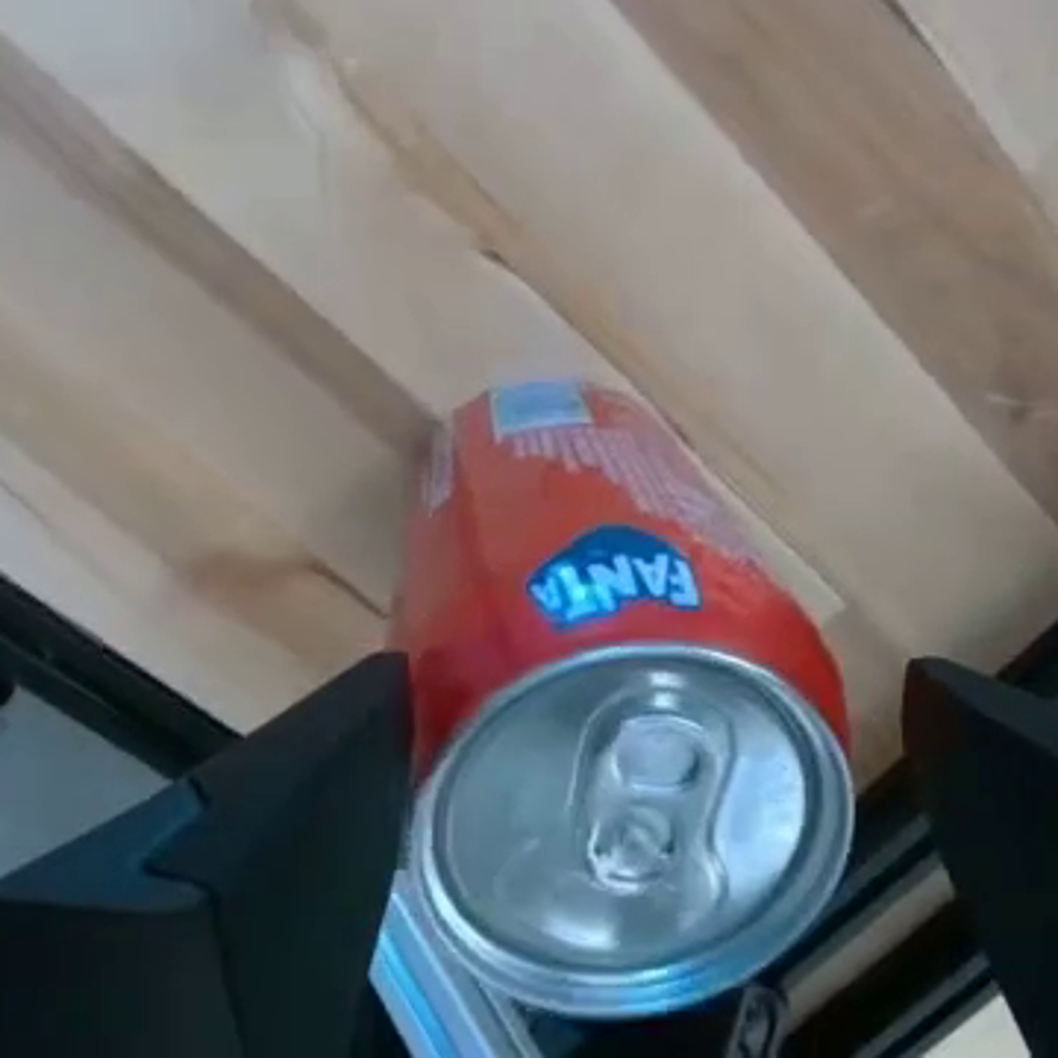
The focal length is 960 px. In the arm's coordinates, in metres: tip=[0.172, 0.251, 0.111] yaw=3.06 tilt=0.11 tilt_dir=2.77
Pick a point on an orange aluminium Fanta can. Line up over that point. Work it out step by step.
Orange aluminium Fanta can: at (618, 706)
Going straight down, the gripper lands at: (684, 693)
Offset right in the image ≈ -0.008 m
Offset up in the image ≈ -0.002 m
Image right, in the arm's axes = (cos(yaw), sin(yaw)) = (cos(3.06), sin(3.06)) = (-0.997, 0.082)
Image up, in the arm's axes = (-sin(yaw), cos(yaw)) = (-0.082, -0.997)
Move = offset right × image right + offset up × image up = -0.008 × (-0.997, 0.082) + (-0.002) × (-0.082, -0.997) = (0.008, 0.001) m
Target = tip + move = (0.172, 0.251) + (0.008, 0.001) = (0.180, 0.252) m
Distance to move = √(0.008² + 0.001²) = 0.008 m
Lined up before moving (within 0.02 m)? 0.008 < 0.02, so yes
